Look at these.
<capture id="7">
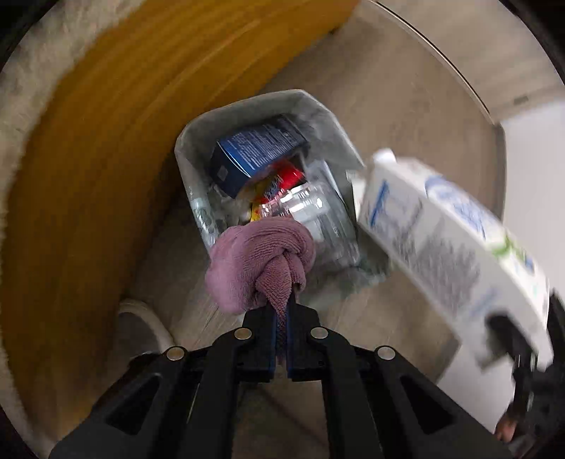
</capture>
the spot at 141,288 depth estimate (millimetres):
303
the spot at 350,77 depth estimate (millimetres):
350
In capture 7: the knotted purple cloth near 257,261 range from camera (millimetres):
112
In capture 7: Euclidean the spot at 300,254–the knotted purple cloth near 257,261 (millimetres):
29
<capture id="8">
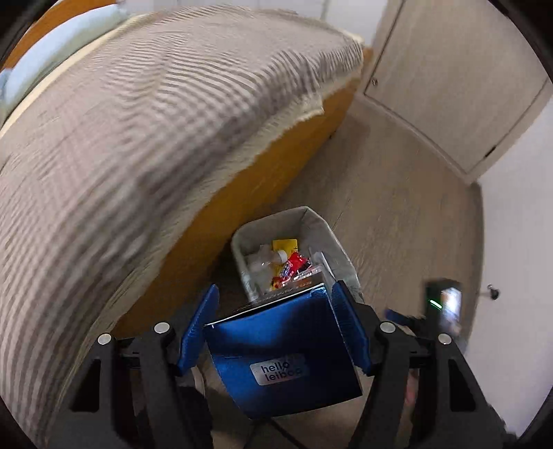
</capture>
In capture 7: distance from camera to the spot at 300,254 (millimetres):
129
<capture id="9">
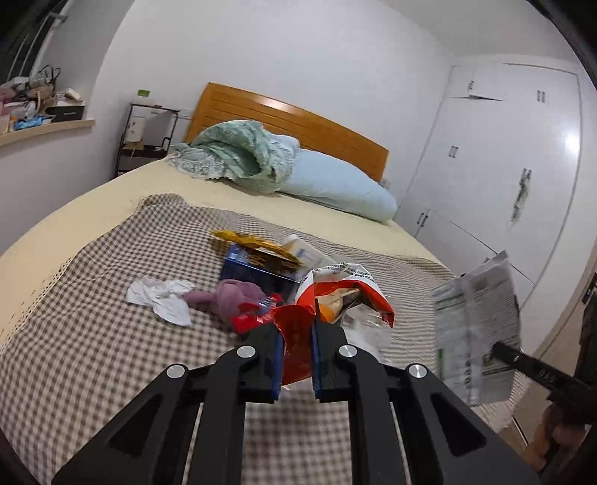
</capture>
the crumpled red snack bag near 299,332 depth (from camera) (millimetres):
106
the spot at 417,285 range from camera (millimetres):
748
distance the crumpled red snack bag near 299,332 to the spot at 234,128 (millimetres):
1049
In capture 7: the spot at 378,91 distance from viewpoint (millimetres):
360
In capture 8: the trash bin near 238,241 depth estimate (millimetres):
423
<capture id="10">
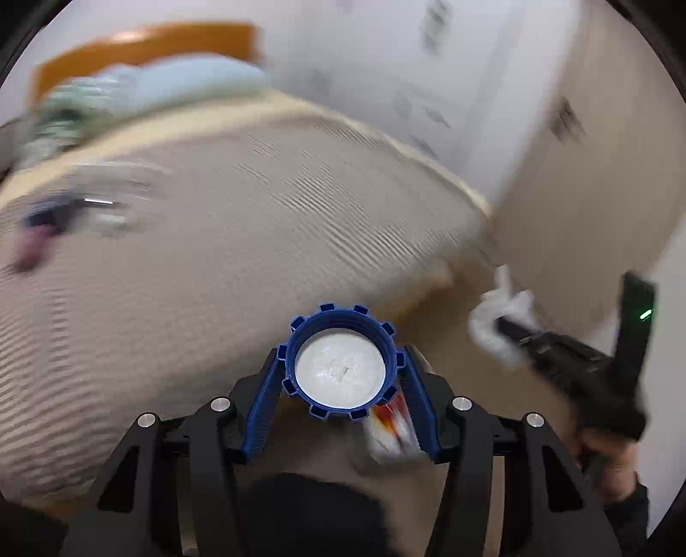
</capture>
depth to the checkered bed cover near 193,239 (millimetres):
337
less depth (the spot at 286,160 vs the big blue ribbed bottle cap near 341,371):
big blue ribbed bottle cap near 341,371
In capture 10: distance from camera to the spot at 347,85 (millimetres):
1451
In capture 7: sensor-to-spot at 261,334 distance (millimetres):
80
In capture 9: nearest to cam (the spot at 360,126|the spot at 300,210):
spot at 300,210
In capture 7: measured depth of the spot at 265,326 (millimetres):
86
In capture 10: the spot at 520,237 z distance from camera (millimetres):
1149
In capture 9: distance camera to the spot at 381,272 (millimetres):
734
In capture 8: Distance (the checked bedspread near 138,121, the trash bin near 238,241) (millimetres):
307
